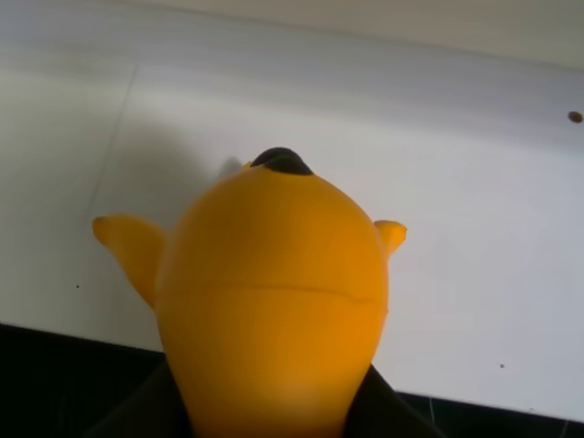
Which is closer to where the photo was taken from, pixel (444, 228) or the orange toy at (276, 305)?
The orange toy at (276, 305)
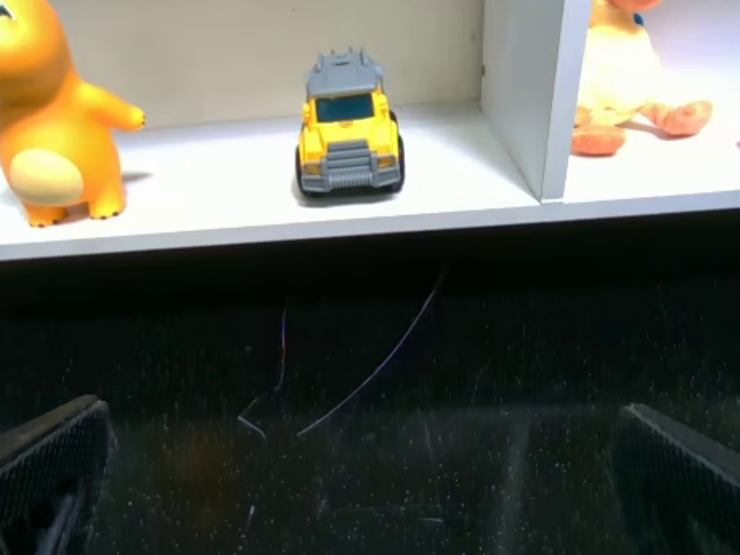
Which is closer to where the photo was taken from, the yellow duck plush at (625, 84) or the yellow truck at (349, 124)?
The yellow truck
